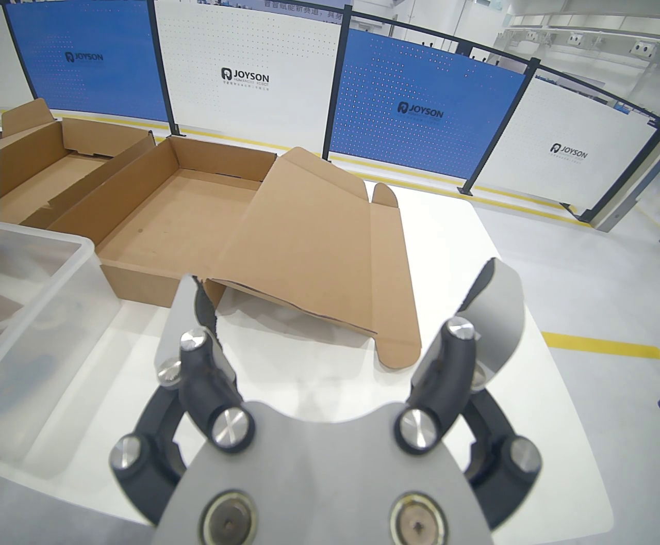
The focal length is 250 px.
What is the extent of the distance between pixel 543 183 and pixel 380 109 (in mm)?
1739

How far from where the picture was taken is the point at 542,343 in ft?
1.141

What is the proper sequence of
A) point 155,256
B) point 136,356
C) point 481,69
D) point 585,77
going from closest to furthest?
point 136,356, point 155,256, point 481,69, point 585,77

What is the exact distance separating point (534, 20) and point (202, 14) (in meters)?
3.294

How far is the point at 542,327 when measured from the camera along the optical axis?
53.67 inches

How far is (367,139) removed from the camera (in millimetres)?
2275

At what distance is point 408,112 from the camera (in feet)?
6.803

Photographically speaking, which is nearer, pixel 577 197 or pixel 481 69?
pixel 481 69

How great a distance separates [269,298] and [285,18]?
7.727 ft

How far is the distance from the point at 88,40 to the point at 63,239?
9.853ft

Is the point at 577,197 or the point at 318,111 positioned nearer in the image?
the point at 318,111

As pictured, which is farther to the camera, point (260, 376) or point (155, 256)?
point (155, 256)

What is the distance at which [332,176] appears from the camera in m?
0.499

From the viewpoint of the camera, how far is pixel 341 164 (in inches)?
94.80

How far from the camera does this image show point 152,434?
0.068 metres

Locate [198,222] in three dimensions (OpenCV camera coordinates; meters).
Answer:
(-0.218, -0.068, 0.404)

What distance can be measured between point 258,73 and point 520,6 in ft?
9.321

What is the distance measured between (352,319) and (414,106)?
2319mm

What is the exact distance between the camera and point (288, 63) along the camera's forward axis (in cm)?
190.3

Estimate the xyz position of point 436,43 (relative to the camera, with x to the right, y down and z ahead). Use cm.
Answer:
(82.7, -169.2, 179.9)

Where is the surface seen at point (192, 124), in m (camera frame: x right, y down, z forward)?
(-1.316, -1.333, 2.294)

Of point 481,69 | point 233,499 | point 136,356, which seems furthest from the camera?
point 481,69

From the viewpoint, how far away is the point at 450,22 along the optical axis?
2.275 meters
